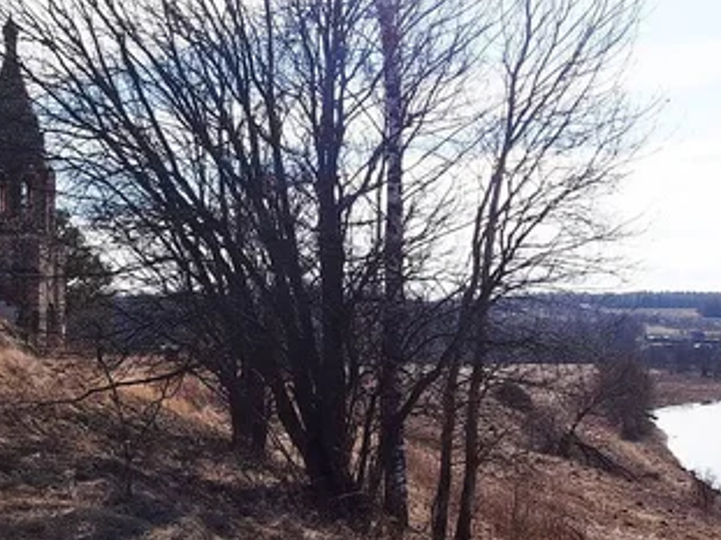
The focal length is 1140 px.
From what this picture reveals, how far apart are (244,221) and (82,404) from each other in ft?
11.2

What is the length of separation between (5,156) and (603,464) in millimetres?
19027

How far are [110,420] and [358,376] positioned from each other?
9.95 feet

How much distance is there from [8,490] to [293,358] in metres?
3.14

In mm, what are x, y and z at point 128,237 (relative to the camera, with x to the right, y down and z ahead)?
(-2070, -289, 10154)

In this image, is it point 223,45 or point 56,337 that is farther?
point 56,337

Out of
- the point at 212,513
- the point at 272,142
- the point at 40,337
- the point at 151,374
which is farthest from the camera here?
the point at 40,337

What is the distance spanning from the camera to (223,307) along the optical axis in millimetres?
9632

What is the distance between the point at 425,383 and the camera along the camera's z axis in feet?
32.3

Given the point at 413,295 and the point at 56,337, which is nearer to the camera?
the point at 413,295

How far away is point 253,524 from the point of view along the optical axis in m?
7.73

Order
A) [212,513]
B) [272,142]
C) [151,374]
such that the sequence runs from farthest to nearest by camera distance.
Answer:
[151,374] > [272,142] > [212,513]

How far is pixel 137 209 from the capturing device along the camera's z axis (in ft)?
32.5

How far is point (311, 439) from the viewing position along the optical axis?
32.0 ft

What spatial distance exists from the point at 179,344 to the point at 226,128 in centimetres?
204

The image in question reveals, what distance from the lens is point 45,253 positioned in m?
12.2

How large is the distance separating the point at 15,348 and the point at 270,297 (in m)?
7.02

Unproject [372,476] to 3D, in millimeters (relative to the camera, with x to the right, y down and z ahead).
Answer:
(104, 1874, 10340)

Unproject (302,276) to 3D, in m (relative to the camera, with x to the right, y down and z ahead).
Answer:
(-0.48, 0.06, 9.48)

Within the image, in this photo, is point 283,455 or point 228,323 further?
point 283,455

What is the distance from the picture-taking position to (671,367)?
70.9 metres

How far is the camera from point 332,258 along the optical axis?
373 inches

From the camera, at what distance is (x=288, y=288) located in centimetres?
944
